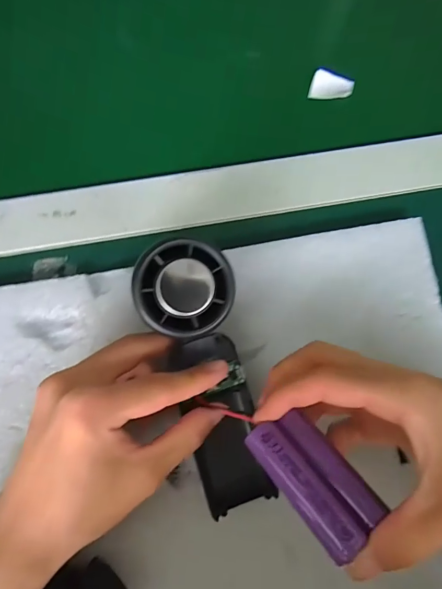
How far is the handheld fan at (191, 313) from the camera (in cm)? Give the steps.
Edge pixels: (165, 240), (259, 498)
Actual span ≈ 15.9 cm
Span in the image = √((259 - 165)² + (498 - 240)²) = 275 px
Focal length ≈ 400 px
Distance = focal length · actual span / span in the image = 400 · 15.9 / 275 = 23.1 cm
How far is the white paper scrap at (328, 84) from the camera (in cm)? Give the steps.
Edge pixels: (310, 84), (354, 84)
Actual span ≈ 3.4 cm
Span in the image = 354 - 310 = 44 px
Distance = focal length · actual span / span in the image = 400 · 3.4 / 44 = 30.9 cm
